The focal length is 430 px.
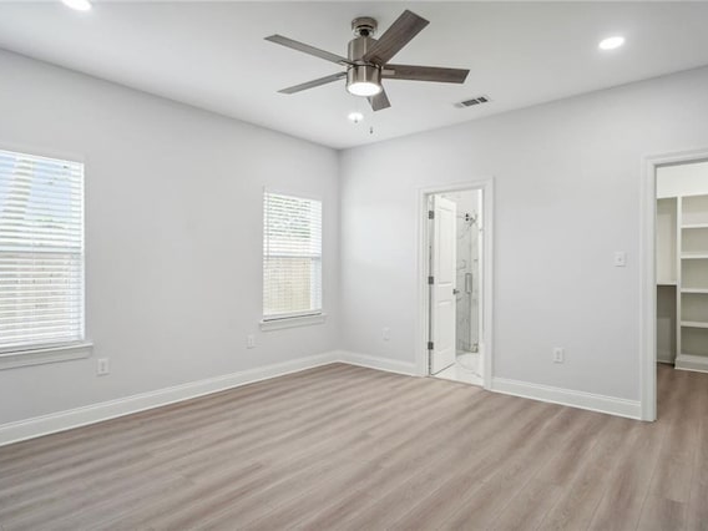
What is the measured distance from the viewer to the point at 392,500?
2.37m

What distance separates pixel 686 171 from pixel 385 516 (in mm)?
5419

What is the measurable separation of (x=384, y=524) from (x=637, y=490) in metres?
1.50

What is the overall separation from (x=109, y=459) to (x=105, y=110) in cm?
272

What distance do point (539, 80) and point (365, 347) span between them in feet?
11.7

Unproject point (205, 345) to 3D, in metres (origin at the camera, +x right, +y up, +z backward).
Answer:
(-1.48, -0.80, -4.34)

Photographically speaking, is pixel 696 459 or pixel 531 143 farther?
pixel 531 143

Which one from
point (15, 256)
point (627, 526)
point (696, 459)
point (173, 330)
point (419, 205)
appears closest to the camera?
point (627, 526)

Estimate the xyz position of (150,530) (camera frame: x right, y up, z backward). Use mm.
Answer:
(-989, -1289, -2133)

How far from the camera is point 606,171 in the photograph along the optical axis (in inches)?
145

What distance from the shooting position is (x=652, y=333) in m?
3.44

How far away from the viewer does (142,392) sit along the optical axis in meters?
3.88

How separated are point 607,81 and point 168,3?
335 centimetres

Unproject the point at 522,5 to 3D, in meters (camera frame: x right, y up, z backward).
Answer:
(1.00, 1.54, -2.50)

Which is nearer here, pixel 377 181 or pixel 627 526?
pixel 627 526

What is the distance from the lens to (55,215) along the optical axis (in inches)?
134

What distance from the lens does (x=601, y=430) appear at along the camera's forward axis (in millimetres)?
3267

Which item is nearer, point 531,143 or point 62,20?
point 62,20

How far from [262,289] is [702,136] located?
14.0ft

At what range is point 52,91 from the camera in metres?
3.40

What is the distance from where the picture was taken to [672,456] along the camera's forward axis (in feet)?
9.16

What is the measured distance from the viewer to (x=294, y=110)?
4.30 metres

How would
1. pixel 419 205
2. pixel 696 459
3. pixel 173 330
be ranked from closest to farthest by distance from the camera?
pixel 696 459 → pixel 173 330 → pixel 419 205
